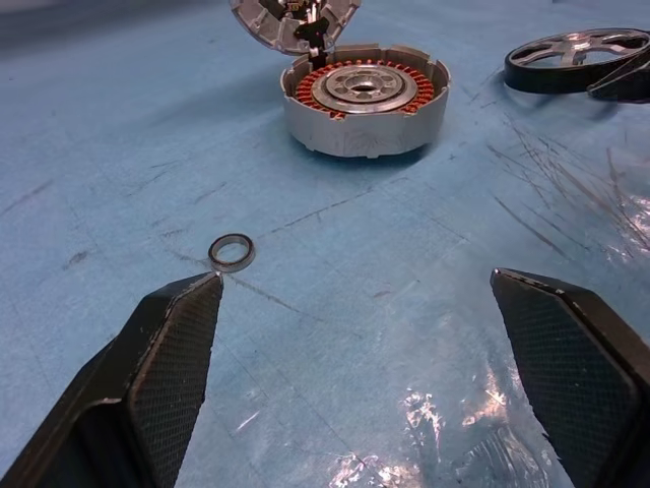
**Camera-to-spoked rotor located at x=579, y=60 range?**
~0.235 m

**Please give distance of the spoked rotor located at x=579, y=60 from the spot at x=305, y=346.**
~0.235 m

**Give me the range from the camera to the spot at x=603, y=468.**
~0.064 m

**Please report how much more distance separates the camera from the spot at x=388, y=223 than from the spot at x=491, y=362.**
~0.050 m

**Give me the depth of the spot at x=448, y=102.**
~0.266 m

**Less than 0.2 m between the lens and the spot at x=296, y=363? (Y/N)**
Y

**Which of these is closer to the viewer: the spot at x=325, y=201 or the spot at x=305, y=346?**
the spot at x=305, y=346

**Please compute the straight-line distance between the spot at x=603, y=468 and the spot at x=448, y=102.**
~0.244 m

